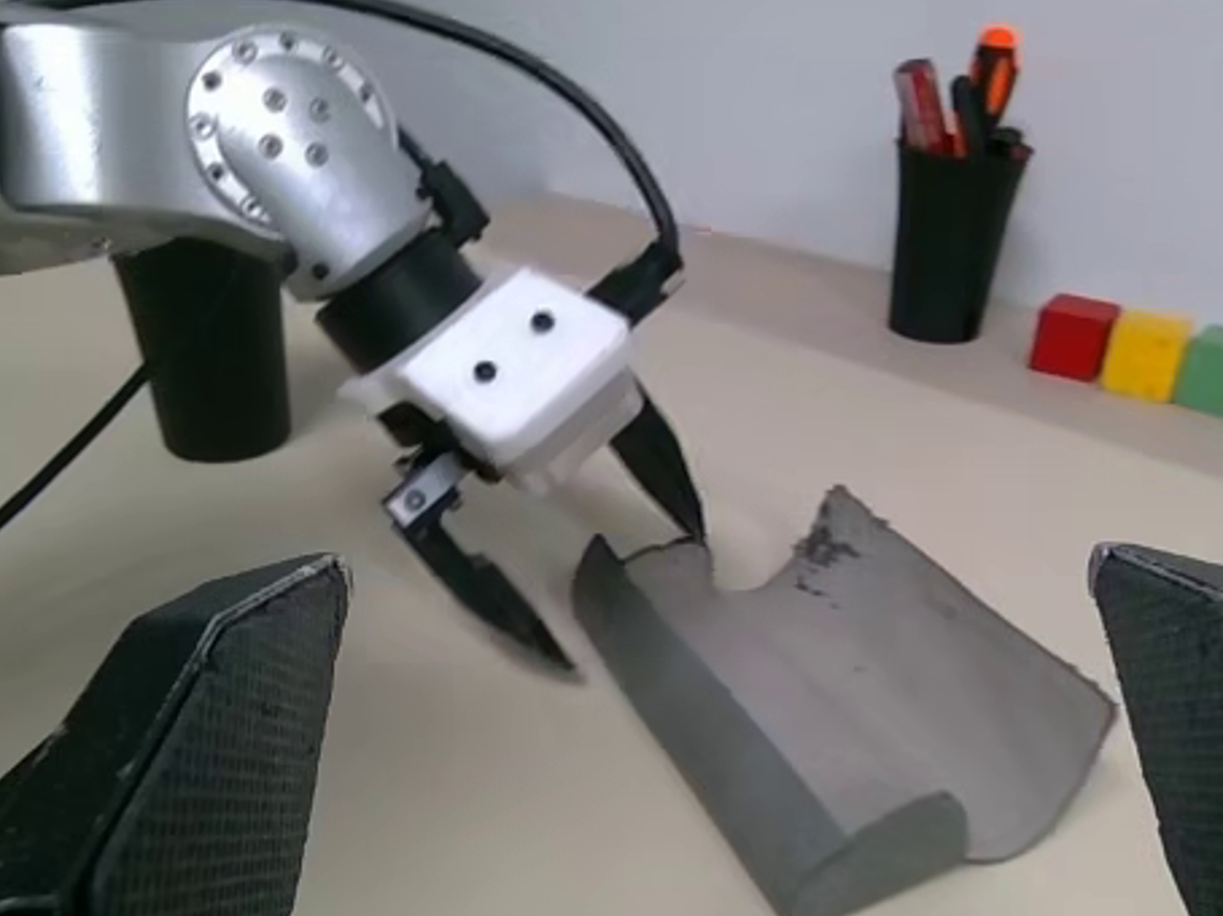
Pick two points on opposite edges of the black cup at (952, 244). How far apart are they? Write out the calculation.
True size ≈ 6.3 cm
Opposite edges: (898, 242), (1001, 247)
Size in the image = √((1001 - 898)² + (247 - 242)²) = 103 px
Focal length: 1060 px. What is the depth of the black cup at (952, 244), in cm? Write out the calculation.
Distance from the camera = focal length × true size / size in the image = 1060 × 6.3 / 103 = 64.8 cm
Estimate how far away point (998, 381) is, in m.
0.631
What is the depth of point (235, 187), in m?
0.288
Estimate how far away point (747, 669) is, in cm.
34.6
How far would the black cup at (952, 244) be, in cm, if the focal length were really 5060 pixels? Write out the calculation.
Distance from the camera = focal length × true size / size in the image = 5060 × 6.3 / 103 = 309.5 cm
